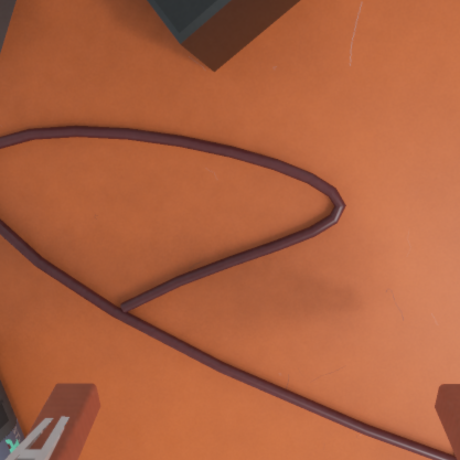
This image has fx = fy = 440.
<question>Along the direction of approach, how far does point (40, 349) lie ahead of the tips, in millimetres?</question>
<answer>45 millimetres or so.</answer>
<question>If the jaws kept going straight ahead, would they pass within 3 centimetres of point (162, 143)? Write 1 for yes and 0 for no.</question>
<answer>0</answer>
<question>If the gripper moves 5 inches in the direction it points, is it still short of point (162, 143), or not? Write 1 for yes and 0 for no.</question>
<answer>0</answer>
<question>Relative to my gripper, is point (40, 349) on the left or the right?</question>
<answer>Looks like left.</answer>
